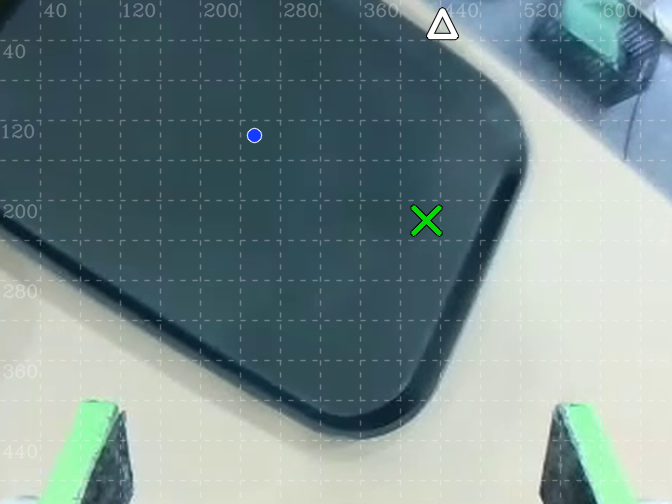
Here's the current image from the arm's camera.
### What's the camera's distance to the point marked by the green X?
48.5 centimeters

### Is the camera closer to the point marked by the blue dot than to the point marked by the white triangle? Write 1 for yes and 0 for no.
1

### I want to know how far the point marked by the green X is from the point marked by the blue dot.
12.4 centimeters

